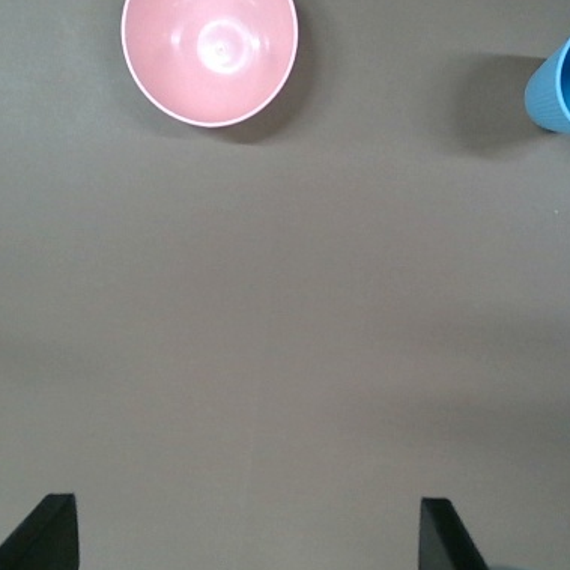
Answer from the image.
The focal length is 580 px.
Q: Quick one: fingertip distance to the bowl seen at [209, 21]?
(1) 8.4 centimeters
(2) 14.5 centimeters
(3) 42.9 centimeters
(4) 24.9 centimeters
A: 3
